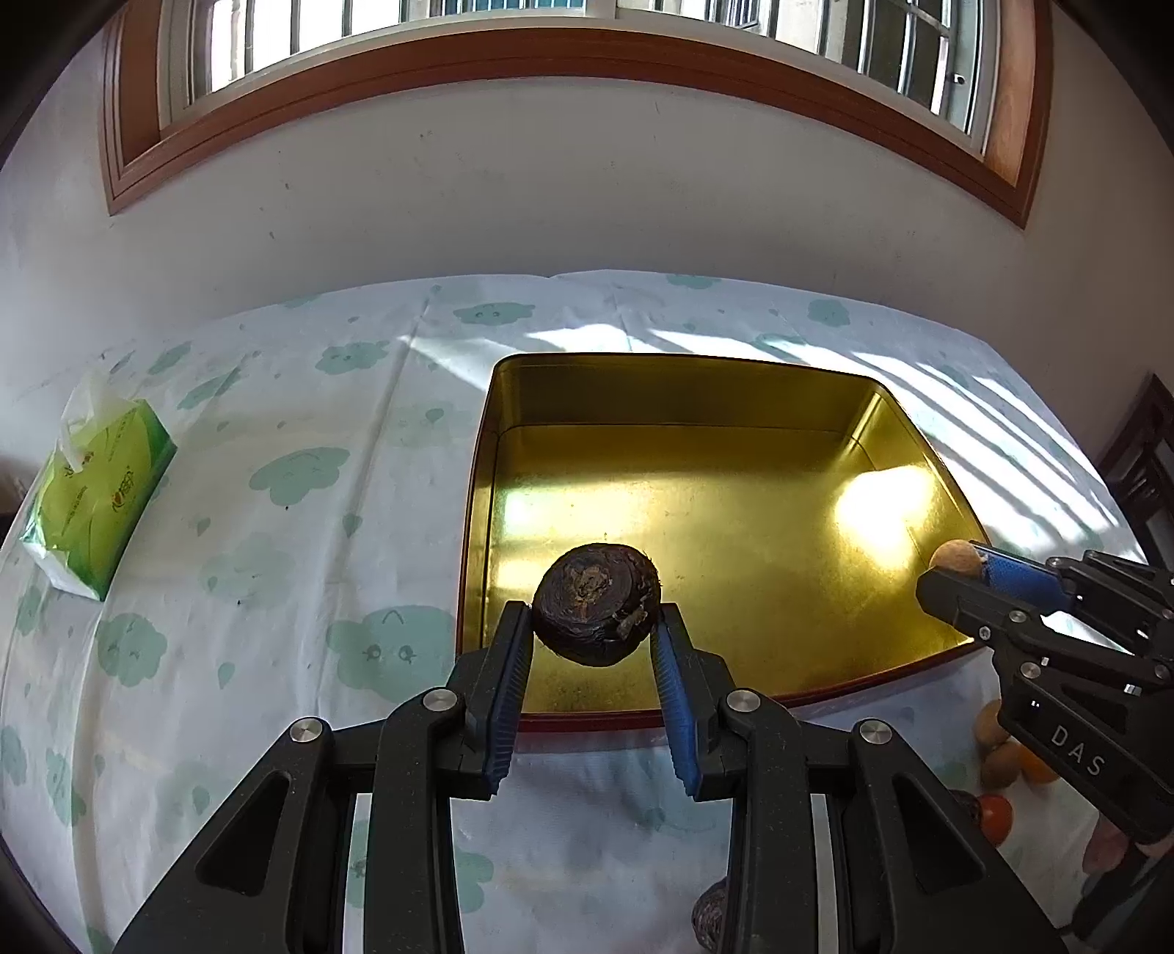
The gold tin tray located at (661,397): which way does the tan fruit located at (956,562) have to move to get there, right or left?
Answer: left
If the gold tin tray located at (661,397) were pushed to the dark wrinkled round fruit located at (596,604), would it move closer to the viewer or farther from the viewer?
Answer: closer
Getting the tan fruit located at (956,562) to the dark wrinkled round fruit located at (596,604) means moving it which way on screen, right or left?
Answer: left
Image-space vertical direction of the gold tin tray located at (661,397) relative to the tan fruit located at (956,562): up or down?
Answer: up
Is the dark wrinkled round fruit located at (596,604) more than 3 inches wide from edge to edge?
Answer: no
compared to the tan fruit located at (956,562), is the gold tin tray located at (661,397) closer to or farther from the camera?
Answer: farther
